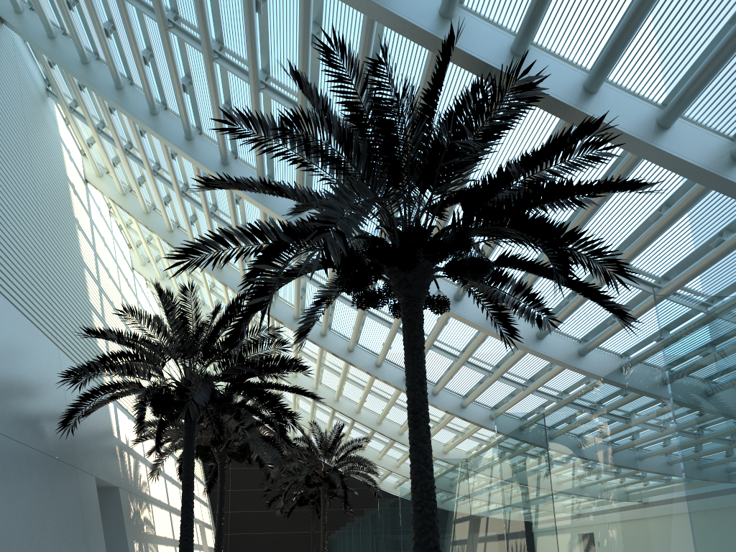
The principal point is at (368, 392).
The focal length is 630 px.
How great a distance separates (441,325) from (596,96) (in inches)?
295

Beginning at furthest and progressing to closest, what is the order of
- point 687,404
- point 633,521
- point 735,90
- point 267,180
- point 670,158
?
point 735,90 > point 267,180 > point 670,158 > point 633,521 > point 687,404

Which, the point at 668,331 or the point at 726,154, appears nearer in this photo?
the point at 668,331

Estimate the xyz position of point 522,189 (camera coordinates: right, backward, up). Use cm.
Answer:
(175, -709, 230)

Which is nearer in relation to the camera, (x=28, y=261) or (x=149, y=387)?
(x=149, y=387)

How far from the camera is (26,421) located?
33.3ft

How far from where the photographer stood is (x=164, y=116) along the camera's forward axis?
13.5 meters

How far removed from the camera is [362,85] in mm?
6609

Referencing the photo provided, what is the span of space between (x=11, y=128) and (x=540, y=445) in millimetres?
12655

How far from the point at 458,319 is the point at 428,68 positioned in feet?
19.3

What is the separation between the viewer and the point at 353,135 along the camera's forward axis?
6055 mm

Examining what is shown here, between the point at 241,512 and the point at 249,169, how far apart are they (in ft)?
83.5

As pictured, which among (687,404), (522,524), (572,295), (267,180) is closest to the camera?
(687,404)

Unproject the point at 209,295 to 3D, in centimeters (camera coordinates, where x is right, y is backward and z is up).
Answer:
(-572, -2262, 350)

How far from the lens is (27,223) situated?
12.5 m

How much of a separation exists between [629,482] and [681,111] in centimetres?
483

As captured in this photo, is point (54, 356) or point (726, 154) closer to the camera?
point (726, 154)

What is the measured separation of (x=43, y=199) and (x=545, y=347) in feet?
38.0

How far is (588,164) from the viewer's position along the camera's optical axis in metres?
6.82

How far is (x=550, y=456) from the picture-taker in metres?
6.09

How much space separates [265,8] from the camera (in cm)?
936

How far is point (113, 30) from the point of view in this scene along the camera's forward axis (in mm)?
12391

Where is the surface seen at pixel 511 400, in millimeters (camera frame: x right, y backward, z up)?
(3942, -17225, -222)
